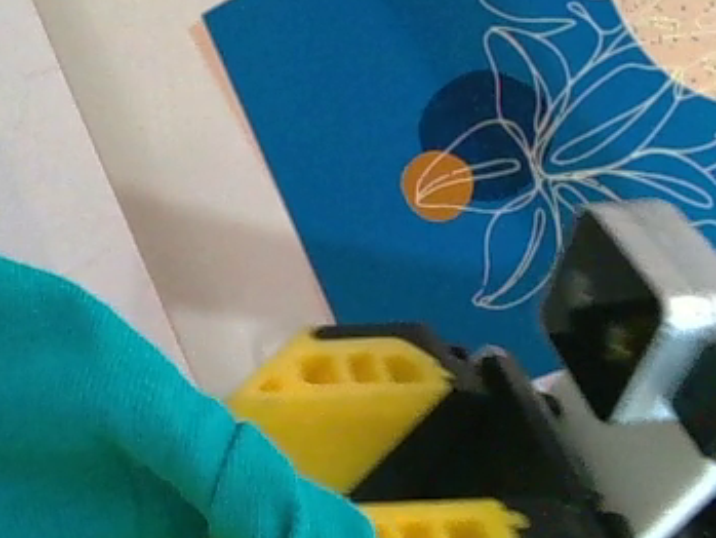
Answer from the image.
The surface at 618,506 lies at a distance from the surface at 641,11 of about 53.5 centimeters.
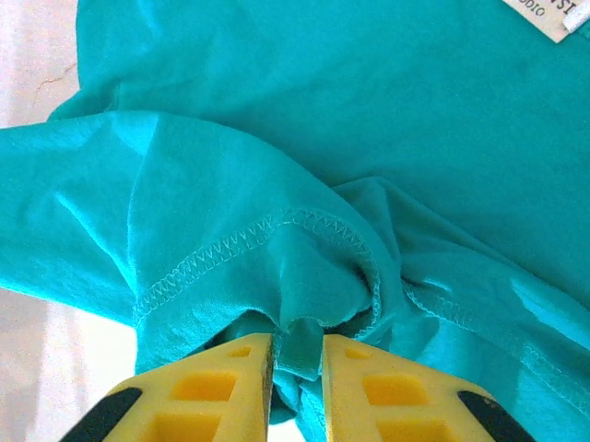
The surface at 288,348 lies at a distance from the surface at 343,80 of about 12.6 centimeters.
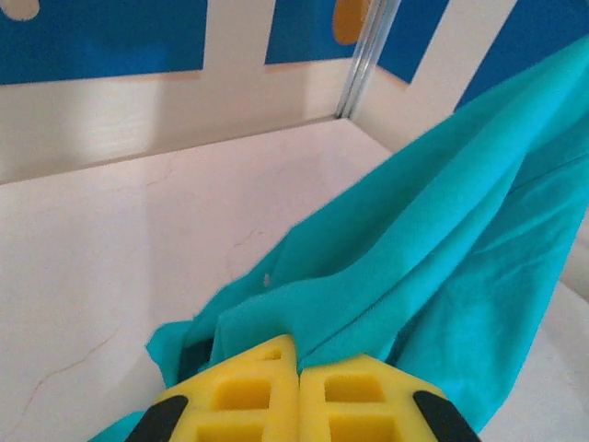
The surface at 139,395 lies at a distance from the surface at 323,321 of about 32.7 centimeters.
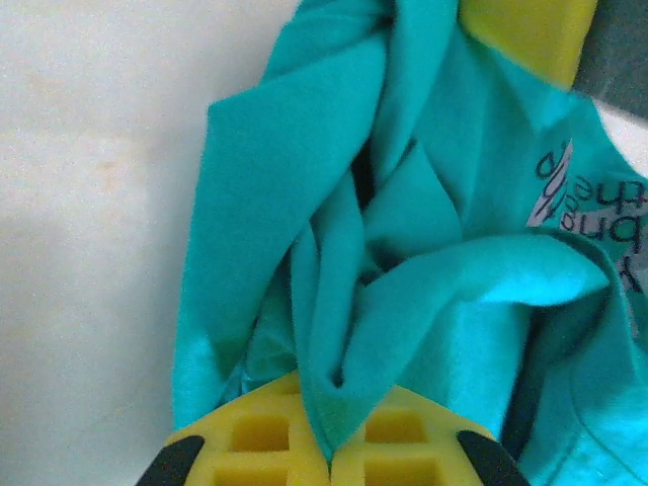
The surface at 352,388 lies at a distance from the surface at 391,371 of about 0.8 centimeters.
